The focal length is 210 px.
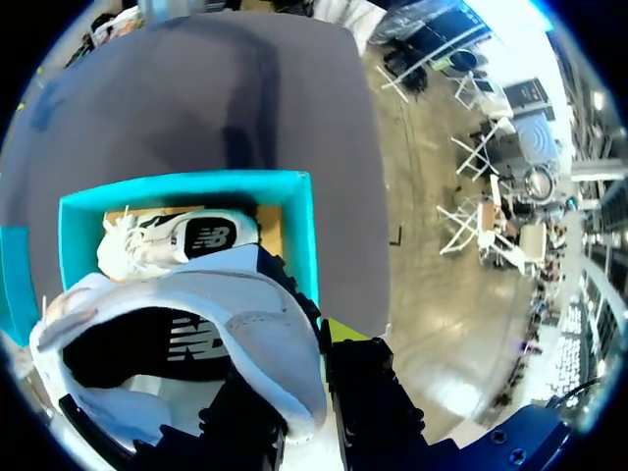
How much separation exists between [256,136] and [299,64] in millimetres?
247

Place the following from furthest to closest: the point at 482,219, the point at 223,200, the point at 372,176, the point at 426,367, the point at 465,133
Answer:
the point at 465,133, the point at 426,367, the point at 482,219, the point at 372,176, the point at 223,200

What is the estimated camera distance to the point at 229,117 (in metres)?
0.326

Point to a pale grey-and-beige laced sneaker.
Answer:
[197,335]

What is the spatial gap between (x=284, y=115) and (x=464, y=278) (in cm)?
236.9

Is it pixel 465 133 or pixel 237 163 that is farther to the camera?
pixel 465 133

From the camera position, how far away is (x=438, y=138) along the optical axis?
1665mm

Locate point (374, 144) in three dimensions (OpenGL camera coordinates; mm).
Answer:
(145, 224, -437)

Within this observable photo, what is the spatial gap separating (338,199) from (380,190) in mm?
112

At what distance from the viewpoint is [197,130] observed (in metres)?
0.307

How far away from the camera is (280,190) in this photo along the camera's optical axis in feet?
0.904

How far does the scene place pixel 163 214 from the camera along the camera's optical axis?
0.281 meters

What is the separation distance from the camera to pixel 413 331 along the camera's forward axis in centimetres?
154.8

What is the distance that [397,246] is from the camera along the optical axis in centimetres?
144.7

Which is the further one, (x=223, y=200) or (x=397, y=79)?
(x=397, y=79)

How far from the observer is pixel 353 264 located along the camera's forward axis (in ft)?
1.368

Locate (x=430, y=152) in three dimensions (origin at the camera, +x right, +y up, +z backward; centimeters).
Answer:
(110.8, 82.5, -160.3)

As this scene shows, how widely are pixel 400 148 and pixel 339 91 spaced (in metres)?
1.309
